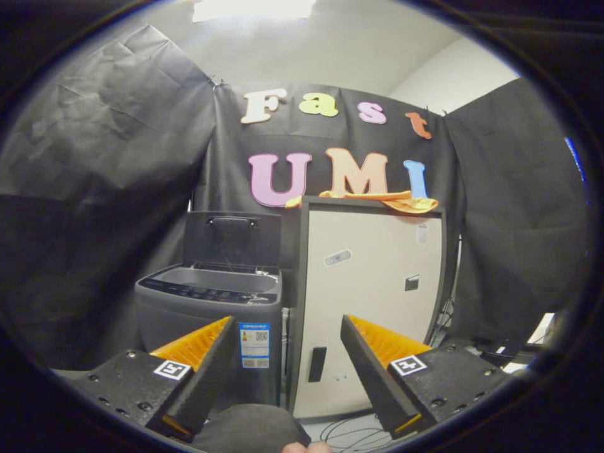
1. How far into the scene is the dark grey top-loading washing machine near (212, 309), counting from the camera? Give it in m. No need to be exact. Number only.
0.33
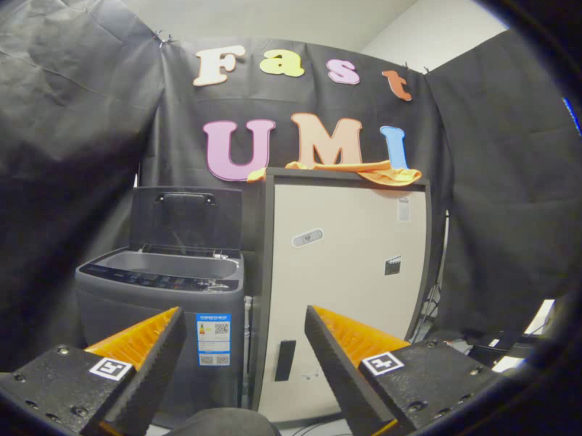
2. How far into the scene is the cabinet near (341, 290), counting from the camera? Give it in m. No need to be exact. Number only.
0.42
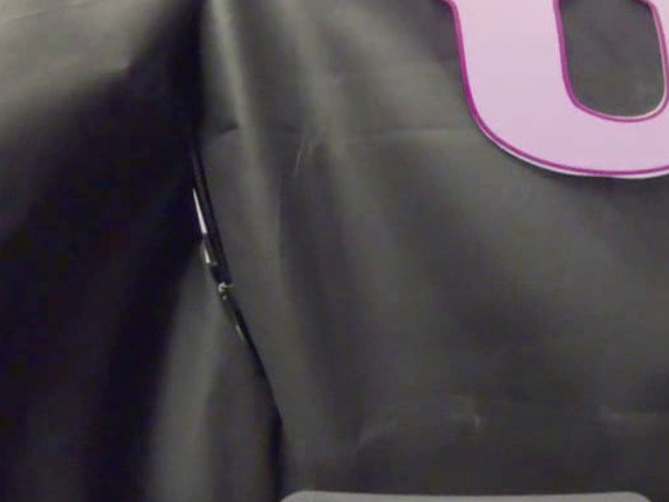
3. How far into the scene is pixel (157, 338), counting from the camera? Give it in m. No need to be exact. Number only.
0.34
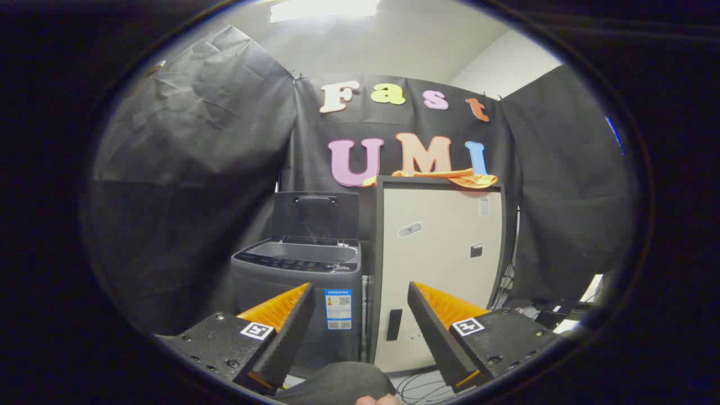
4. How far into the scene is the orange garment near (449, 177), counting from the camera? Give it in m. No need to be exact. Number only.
0.40
